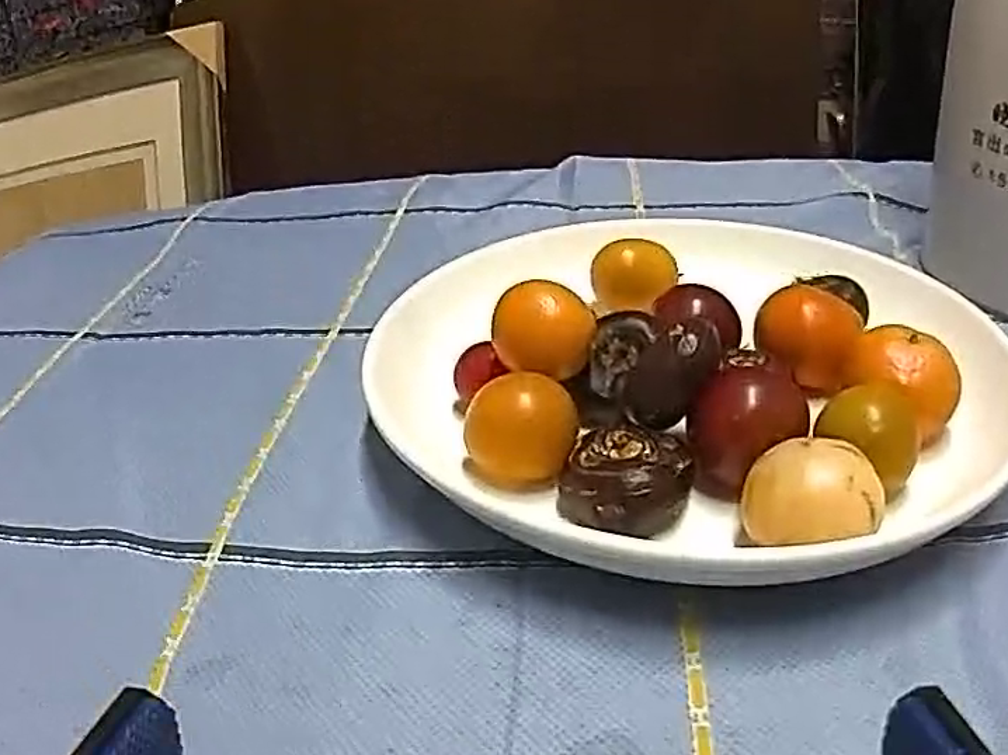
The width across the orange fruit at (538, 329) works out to 3 cm.
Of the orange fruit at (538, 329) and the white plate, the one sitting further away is the white plate.
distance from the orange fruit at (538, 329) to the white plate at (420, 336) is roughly 8 cm
